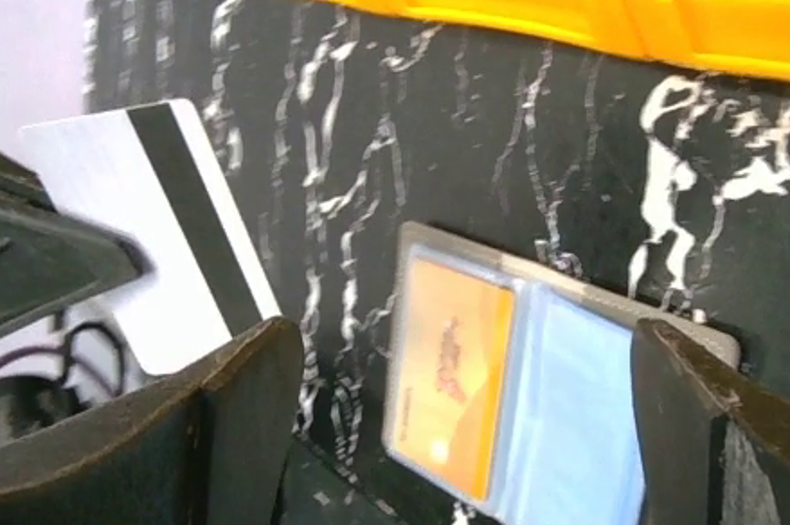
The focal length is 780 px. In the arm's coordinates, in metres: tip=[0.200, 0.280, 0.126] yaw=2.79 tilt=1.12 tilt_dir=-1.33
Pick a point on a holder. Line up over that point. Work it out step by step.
Holder: at (583, 432)
Where the gripper would land: (763, 293)
Offset right in the image ≈ -0.056 m
Offset up in the image ≈ -0.049 m
Image right, in the arm's axes = (cos(yaw), sin(yaw)) = (cos(2.79), sin(2.79)) = (-0.939, 0.344)
Image up, in the arm's axes = (-sin(yaw), cos(yaw)) = (-0.344, -0.939)
Move = offset right · image right + offset up · image up = -0.056 · (-0.939, 0.344) + (-0.049) · (-0.344, -0.939) = (0.069, 0.027) m
Goal = tip + move = (0.200, 0.280) + (0.069, 0.027) = (0.269, 0.307) m
Distance to move = √(0.069² + 0.027²) = 0.074 m
Lined up to begin with (within 0.02 m)? 0.074 ≥ 0.02, so no
